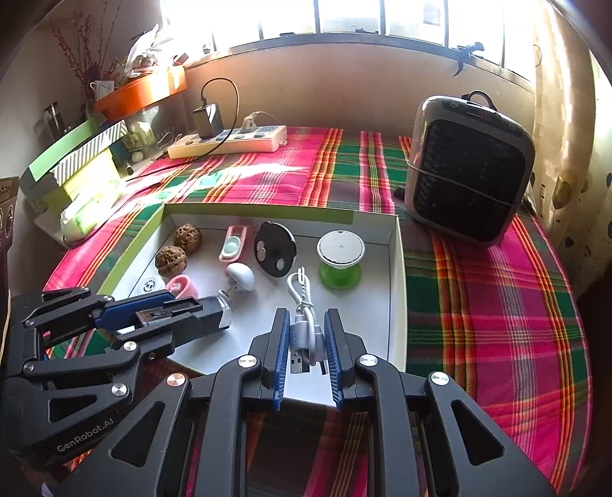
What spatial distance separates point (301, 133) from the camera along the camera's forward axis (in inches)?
16.49

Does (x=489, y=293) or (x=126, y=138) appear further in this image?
(x=126, y=138)

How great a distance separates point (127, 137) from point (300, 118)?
1.528 ft

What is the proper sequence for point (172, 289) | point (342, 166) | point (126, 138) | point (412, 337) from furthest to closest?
1. point (126, 138)
2. point (342, 166)
3. point (172, 289)
4. point (412, 337)

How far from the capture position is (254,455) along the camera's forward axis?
103 millimetres

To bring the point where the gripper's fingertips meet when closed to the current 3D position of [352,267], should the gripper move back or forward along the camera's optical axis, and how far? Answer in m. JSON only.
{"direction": "forward", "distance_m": 0.048}

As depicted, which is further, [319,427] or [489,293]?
[489,293]

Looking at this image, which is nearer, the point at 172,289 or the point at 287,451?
the point at 287,451

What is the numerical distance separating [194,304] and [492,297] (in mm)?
241

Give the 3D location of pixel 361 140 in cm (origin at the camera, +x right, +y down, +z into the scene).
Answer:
(10.5, -21.4, 38.6)

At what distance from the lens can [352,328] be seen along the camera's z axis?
0.512 ft

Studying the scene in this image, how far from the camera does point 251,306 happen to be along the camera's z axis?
174 millimetres

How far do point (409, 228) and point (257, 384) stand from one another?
20.6cm

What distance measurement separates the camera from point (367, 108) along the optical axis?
42.7 centimetres

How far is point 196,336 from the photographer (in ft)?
0.414

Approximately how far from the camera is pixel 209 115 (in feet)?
1.174

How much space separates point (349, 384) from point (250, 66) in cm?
62.2

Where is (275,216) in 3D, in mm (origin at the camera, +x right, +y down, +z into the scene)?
(-26, -36, 206)

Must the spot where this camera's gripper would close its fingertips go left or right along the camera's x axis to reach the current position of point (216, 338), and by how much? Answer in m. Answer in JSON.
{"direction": "left", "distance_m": 0.065}

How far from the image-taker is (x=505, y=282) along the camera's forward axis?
0.542ft

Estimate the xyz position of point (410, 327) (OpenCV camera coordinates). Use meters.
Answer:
(0.077, 0.051, 0.153)

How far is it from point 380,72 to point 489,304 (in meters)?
0.471

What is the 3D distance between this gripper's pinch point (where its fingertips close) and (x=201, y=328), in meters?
0.066

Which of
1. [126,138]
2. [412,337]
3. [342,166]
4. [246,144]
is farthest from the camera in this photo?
[126,138]

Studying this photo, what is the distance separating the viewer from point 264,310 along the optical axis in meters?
0.171

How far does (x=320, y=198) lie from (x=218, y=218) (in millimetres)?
115

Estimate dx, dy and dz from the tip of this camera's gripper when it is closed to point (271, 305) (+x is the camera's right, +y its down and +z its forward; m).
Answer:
(-0.026, 0.000, 0.045)
